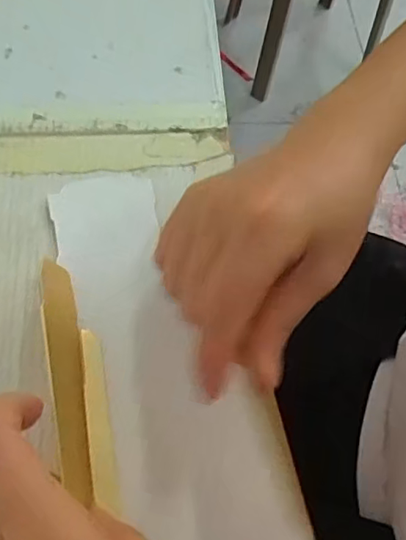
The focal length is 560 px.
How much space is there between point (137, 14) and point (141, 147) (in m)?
0.10

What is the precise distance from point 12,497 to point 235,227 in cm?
10.6

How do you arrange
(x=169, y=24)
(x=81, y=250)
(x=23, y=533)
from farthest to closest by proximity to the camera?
1. (x=169, y=24)
2. (x=81, y=250)
3. (x=23, y=533)

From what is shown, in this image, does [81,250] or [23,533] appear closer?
[23,533]

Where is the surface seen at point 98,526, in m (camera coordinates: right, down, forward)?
(-0.031, 0.074, 0.169)

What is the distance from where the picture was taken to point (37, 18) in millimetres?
320

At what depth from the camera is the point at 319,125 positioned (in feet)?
0.80

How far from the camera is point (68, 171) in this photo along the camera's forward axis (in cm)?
28.5

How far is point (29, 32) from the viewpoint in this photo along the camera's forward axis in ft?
1.04

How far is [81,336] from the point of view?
25.1 centimetres

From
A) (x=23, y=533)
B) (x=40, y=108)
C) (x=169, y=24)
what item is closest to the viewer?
(x=23, y=533)

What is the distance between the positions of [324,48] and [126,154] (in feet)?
3.57

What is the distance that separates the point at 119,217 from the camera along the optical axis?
0.27 meters

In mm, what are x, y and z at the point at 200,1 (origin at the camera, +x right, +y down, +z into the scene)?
(-2, -169, 335)

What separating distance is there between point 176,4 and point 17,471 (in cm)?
28.5

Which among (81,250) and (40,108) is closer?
(81,250)

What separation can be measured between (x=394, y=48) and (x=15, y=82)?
0.688 feet

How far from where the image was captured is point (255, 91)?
1170 millimetres

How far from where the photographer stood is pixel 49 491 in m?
0.17

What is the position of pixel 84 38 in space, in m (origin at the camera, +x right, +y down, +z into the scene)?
(-0.071, -0.139, 0.320)

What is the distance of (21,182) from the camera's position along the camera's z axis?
0.919ft

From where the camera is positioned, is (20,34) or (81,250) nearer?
(81,250)

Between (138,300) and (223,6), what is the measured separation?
1317 millimetres
